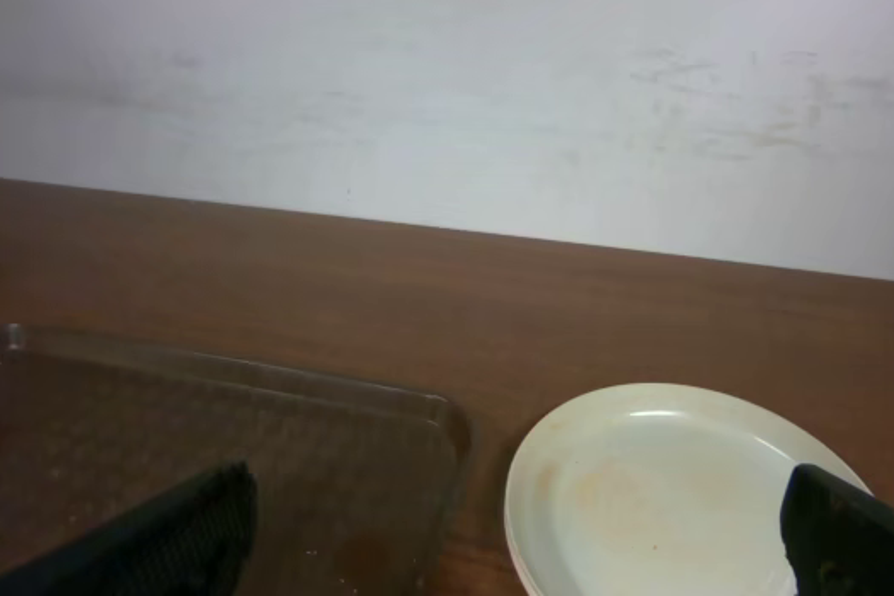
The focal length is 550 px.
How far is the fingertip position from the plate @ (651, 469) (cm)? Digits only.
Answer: 25.4
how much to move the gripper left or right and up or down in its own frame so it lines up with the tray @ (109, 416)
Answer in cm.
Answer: left by 26.6, then down by 15.3
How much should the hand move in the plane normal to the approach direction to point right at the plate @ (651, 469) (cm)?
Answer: right by 7.8, then down by 16.1
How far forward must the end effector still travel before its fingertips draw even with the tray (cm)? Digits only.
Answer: 21.6
